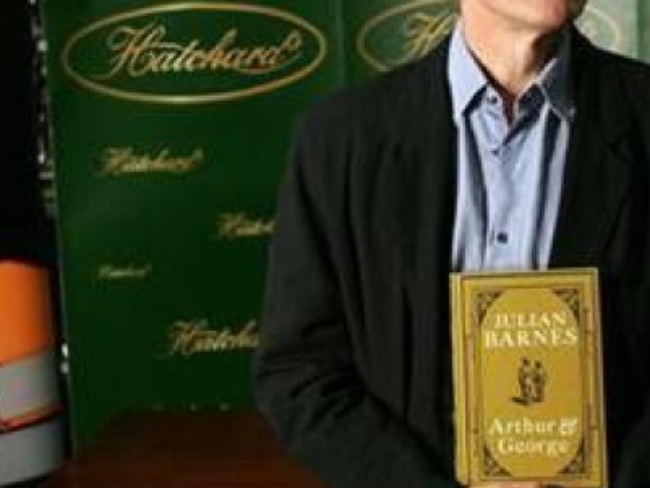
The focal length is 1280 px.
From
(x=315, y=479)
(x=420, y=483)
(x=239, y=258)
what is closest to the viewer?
(x=420, y=483)

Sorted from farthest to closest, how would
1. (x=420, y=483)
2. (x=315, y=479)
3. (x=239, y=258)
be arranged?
(x=239, y=258) → (x=315, y=479) → (x=420, y=483)

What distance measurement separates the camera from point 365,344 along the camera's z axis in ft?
4.36

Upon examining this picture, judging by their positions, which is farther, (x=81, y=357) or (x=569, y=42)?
(x=81, y=357)

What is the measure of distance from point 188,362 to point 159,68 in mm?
638

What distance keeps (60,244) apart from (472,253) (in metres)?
1.61

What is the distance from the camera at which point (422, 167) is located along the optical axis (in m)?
1.30

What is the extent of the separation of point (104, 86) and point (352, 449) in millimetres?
1563

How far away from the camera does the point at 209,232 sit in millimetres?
2757

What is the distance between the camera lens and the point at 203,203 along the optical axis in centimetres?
275

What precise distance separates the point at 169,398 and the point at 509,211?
1.65 metres

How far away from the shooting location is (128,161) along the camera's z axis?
2710mm

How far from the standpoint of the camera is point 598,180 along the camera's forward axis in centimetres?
126

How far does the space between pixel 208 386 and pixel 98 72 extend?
0.72 m

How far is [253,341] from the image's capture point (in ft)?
9.17

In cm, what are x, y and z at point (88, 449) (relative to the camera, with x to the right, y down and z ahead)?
(-45, 39, 241)

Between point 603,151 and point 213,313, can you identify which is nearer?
point 603,151

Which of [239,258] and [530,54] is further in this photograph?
[239,258]

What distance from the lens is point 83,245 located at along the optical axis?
274 cm

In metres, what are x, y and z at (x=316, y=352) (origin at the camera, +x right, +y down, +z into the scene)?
(-0.01, 0.11, 1.36)

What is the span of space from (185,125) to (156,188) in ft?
0.49

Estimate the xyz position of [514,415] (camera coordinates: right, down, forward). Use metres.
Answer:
(0.18, 0.16, 1.25)

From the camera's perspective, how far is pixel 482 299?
123cm
